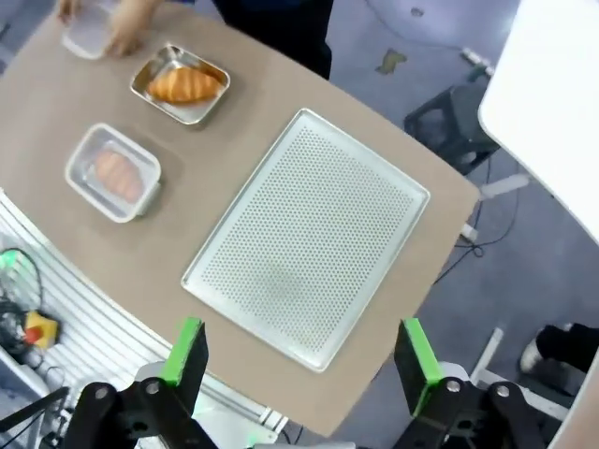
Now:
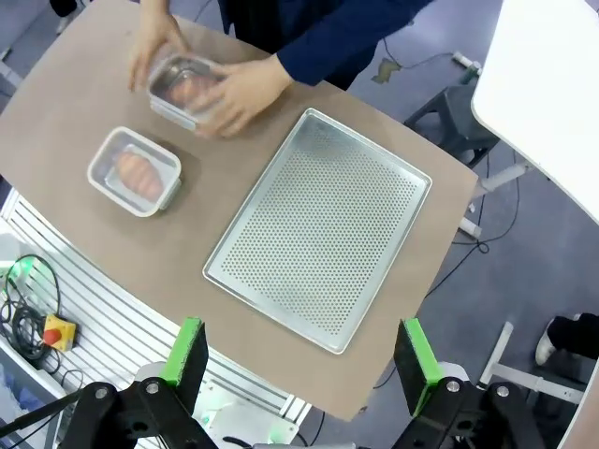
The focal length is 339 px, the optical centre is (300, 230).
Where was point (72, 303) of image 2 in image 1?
[54, 300]
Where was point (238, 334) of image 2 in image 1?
[217, 346]
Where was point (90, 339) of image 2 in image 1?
[72, 337]
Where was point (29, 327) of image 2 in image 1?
[12, 321]
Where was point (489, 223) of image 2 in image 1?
[486, 226]
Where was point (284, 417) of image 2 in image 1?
[263, 424]
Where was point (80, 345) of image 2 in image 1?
[62, 342]
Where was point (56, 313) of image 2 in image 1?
[39, 310]
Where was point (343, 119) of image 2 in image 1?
[338, 122]
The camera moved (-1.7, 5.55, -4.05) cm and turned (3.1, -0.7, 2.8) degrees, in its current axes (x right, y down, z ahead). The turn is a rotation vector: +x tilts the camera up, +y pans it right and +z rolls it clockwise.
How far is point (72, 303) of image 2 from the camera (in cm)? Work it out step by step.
Match in image 1: (54, 300)
Lens distortion: too large to triangulate
Depth by eye: about 73.4 cm
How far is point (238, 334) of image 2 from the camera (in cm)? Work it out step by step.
Match in image 1: (217, 346)
Lens distortion: too large to triangulate
Depth by eye: about 61.5 cm
